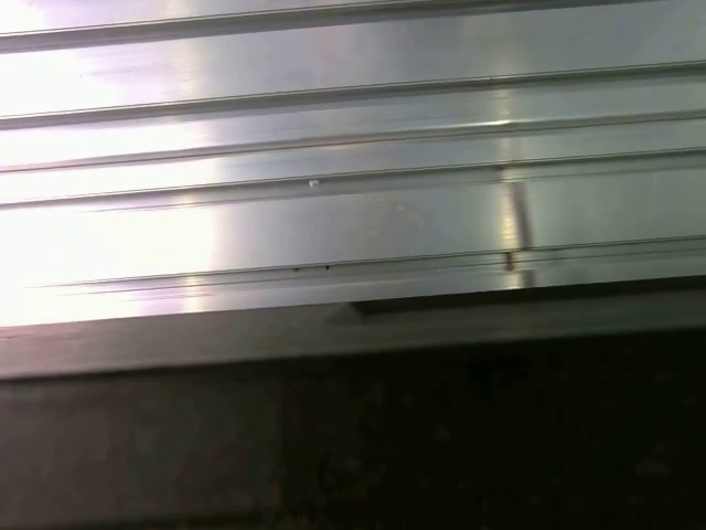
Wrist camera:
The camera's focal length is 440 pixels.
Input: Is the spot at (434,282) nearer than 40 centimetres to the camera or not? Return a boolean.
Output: true
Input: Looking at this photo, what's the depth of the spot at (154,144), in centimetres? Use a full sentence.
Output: The range from the camera to the spot at (154,144) is 20.7 centimetres.
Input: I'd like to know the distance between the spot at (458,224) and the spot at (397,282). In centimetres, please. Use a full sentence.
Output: The vector from the spot at (458,224) to the spot at (397,282) has a length of 4.1 centimetres.
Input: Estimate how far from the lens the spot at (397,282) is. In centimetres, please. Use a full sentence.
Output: The range from the camera to the spot at (397,282) is 21.8 centimetres.
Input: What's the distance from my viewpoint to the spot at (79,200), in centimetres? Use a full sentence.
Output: The distance from the camera to the spot at (79,200) is 21.1 centimetres.
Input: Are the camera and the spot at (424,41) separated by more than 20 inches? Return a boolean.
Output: false
